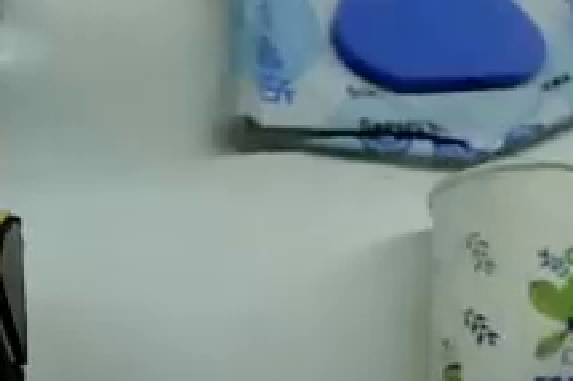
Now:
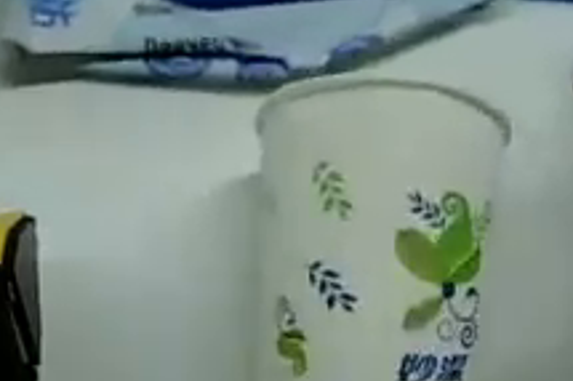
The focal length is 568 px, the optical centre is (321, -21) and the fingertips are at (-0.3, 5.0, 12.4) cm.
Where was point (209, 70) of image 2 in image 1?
[411, 149]
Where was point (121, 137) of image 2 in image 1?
[323, 200]
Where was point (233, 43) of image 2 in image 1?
[429, 126]
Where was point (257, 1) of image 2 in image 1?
[441, 88]
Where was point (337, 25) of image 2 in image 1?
[505, 113]
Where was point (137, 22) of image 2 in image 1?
[350, 103]
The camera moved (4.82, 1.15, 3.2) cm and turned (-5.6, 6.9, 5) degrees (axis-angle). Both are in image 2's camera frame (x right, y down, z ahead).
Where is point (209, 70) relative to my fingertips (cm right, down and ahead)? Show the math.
In image 1: (411, 149)
Lens distortion: small
Without the rotation = (411, 149) rotated by (5.6, -6.9, -5) degrees = (352, 83)
Shift in x = 352 - 209 = 143 px
Pixels from centre = 352 - 321 = 31 px
Depth = (focal length · move right - pixels from centre · move ahead) / shift = (568 · 4.82 - 31 · 3.2) / 143 = (2737.76 - 99.2) / 143 = 2638.56 / 143 = 18.5 cm
Right of the camera = (x - centre x) · depth / focal length = (209 - 321) · 18.5 / 568 = -3.6 cm
Down from the camera = (y - centre y) · depth / focal length = (70 - (-21)) · 18.5 / 568 = 3.0 cm
From the fingertips = (right, down, depth) - fingertips = (-3.6, 3.0, 18.5) - (-0.3, 5.0, 12.4) = (-3.3, -2.0, 6.1) cm
Would closing now pinch that exact spot? no
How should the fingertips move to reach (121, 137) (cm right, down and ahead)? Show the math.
In image 1: (323, 200)
Lens distortion: too large to triangulate
Estimated depth ≈ 16.0 cm
Right of the camera ≈ -6.1 cm
Down from the camera ≈ 4.8 cm
From the fingertips = (right, down, depth) - fingertips = (-6.1, 4.8, 16.0) - (-0.3, 5.0, 12.4) = (-5.8, -0.2, 3.6) cm
Would closing now pinch that exact spot? no
